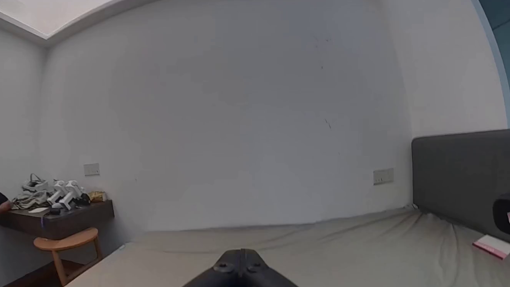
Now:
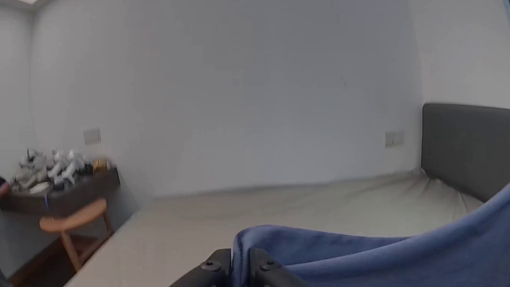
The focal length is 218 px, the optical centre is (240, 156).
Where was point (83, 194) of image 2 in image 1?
[77, 221]
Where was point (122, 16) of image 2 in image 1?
[124, 60]
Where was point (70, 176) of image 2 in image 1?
[66, 203]
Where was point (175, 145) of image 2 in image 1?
[166, 184]
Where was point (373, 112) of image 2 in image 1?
[359, 151]
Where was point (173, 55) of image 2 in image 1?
[168, 99]
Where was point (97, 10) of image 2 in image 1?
[103, 52]
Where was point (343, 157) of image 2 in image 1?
[329, 197]
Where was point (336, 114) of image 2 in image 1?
[321, 155]
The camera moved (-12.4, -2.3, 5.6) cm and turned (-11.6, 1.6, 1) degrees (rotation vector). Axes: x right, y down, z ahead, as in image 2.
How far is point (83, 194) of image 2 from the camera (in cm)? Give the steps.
In image 1: (77, 221)
Lens distortion: too large to triangulate
Depth by eye ≈ 110.0 cm
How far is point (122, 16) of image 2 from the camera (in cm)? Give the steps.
In image 1: (124, 60)
Lens distortion: too large to triangulate
Depth by eye ≈ 121.9 cm
